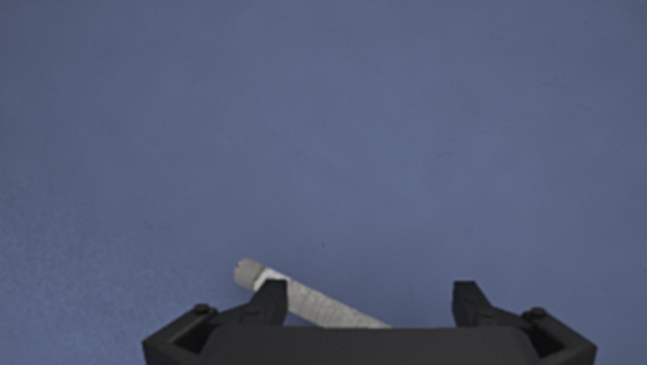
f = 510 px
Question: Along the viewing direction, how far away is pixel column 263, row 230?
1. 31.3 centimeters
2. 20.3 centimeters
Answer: 2

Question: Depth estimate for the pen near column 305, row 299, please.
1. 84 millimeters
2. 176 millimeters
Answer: 2

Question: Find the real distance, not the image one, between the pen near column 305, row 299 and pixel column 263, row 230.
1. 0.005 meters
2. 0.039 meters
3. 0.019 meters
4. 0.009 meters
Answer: 2

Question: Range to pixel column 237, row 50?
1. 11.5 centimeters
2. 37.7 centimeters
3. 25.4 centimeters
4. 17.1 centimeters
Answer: 3

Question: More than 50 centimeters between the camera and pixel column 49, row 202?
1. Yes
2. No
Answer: 2

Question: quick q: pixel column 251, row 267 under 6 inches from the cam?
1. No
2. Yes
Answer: 1

